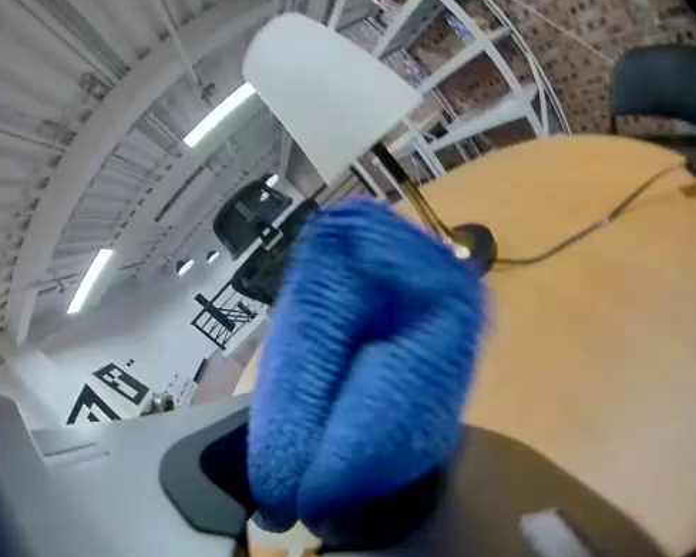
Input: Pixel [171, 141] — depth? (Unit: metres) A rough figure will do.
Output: 2.00 metres
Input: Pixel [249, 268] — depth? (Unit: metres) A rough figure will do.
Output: 0.78 metres
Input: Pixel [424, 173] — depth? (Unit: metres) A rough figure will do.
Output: 2.69 metres
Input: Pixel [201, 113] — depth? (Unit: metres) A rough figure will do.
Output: 2.07 metres
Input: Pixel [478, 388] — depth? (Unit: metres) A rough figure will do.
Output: 0.18 metres
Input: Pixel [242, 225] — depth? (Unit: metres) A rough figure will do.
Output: 0.73 metres
